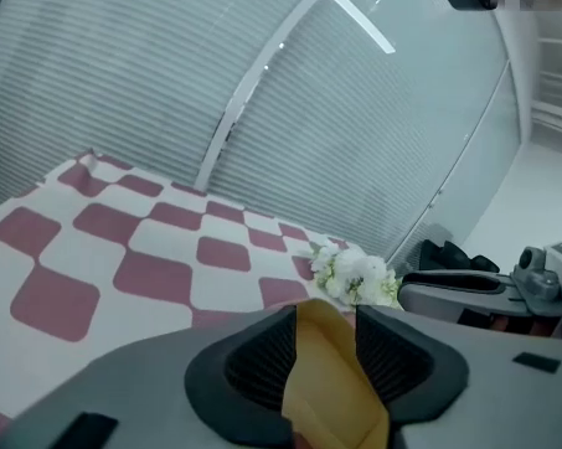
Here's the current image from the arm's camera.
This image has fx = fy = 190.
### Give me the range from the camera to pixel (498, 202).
I'd estimate 105.4 centimeters.

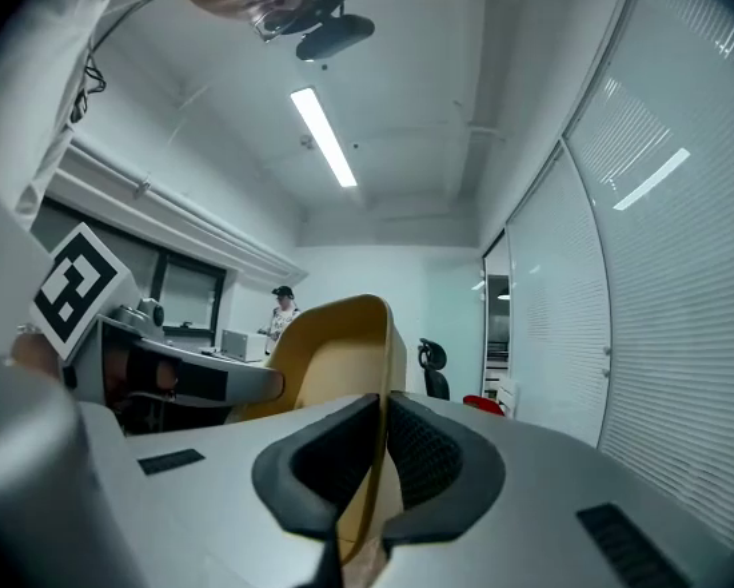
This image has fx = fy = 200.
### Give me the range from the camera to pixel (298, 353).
I'd estimate 16.8 centimeters.

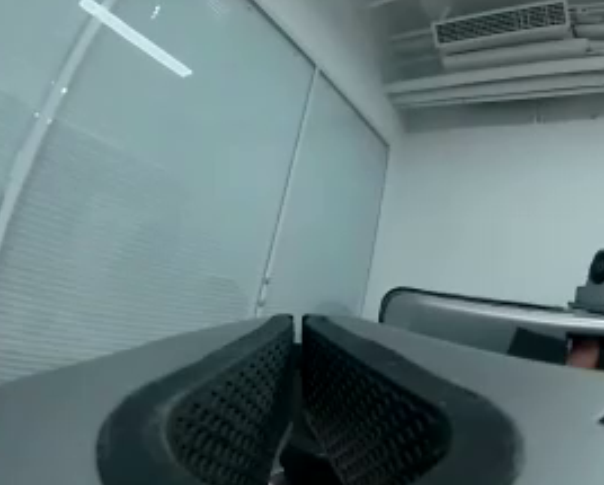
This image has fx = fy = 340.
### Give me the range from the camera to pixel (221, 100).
I'd estimate 126.2 centimeters.

